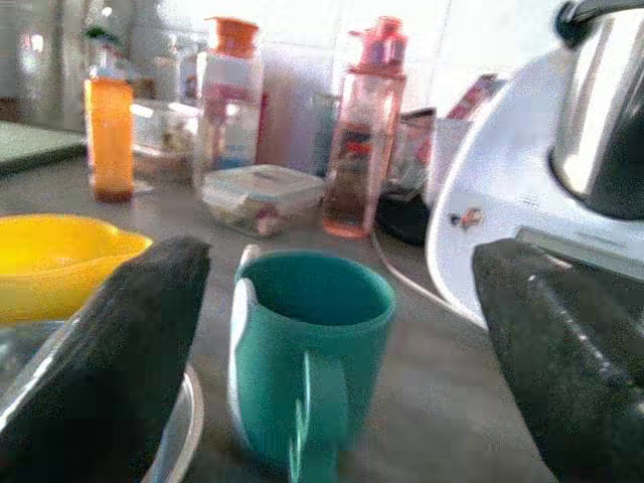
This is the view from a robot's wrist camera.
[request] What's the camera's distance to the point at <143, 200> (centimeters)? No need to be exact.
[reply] roughly 55 cm
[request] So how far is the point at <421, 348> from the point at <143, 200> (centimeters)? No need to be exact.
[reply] roughly 42 cm
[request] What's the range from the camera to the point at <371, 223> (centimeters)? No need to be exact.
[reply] roughly 55 cm
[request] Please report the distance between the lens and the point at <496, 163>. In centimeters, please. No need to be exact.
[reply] roughly 39 cm
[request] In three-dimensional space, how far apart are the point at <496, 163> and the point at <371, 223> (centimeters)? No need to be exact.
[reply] roughly 19 cm
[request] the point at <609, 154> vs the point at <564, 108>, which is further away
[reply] the point at <564, 108>
